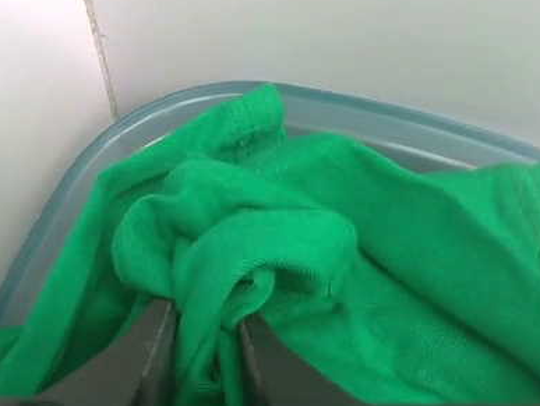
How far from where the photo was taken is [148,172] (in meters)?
0.170

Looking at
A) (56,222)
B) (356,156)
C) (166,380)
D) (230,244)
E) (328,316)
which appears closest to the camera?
(166,380)

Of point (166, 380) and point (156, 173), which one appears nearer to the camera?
point (166, 380)

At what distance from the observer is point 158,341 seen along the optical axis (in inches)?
4.06

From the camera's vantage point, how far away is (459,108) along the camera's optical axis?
0.674 feet

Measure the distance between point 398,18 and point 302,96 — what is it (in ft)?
0.156

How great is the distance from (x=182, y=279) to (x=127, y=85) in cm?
12.7

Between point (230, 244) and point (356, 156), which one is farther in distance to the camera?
point (356, 156)

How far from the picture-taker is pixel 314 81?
211 mm

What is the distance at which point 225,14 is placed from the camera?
0.628ft

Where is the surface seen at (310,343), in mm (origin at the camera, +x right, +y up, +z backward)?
(10, -35, -134)

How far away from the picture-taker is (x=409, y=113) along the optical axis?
21.2 cm

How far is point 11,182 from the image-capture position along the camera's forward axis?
0.174 metres

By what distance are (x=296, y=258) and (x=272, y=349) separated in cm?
2.8

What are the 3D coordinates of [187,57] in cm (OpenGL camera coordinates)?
(-3.2, 5.5, -21.1)

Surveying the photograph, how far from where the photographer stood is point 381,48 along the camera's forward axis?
191 millimetres

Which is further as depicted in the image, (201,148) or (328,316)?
(201,148)

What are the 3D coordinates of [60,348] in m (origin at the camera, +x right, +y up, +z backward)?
(-0.054, -0.037, -0.134)

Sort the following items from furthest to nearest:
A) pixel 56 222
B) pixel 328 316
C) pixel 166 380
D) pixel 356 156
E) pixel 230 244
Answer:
1. pixel 56 222
2. pixel 356 156
3. pixel 328 316
4. pixel 230 244
5. pixel 166 380

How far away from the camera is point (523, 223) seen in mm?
159

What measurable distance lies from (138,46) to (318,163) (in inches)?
3.67

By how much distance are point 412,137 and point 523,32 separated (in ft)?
0.169
